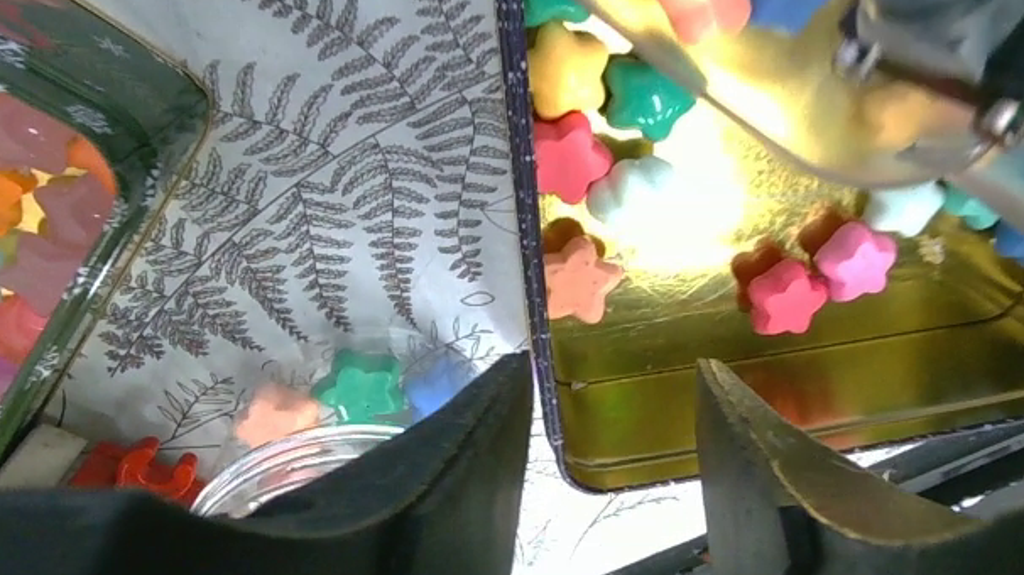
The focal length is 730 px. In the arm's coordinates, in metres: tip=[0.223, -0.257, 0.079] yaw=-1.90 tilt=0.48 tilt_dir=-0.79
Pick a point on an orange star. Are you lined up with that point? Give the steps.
Orange star: pixel (582, 276)
Going straight down, the gripper lands at: (564, 264)
Offset right in the image ~ 0.006 m
Offset up in the image ~ -0.004 m
Image right, in the arm's axes = (cos(yaw), sin(yaw)) = (cos(-1.90), sin(-1.90)) = (-0.323, -0.946)
Image up, in the arm's axes = (-sin(yaw), cos(yaw)) = (0.946, -0.323)
Move = offset right * image right + offset up * image up = 0.006 * (-0.323, -0.946) + (-0.004) * (0.946, -0.323) = (-0.006, -0.004) m
Target = tip + move = (0.223, -0.257) + (-0.006, -0.004) = (0.217, -0.261) m
Distance to move = sqrt((-0.006)**2 + (-0.004)**2) = 0.007 m
Lined up (within 0.02 m)? 0.007 < 0.02, so yes
